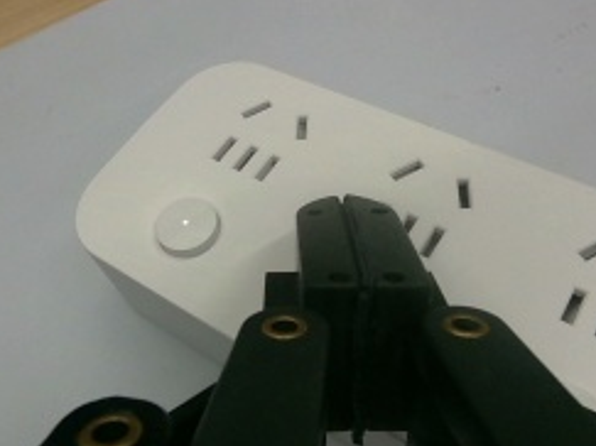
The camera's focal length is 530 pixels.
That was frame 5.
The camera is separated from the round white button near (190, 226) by 124 millimeters.
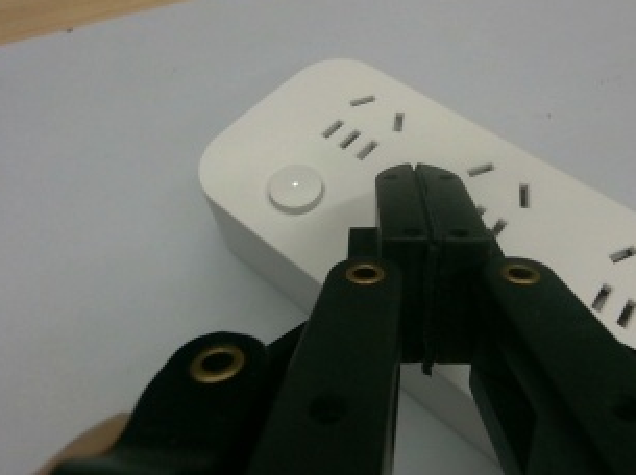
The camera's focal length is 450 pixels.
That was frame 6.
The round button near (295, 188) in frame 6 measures 15 millimeters across.
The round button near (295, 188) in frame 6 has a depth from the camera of 126 millimeters.
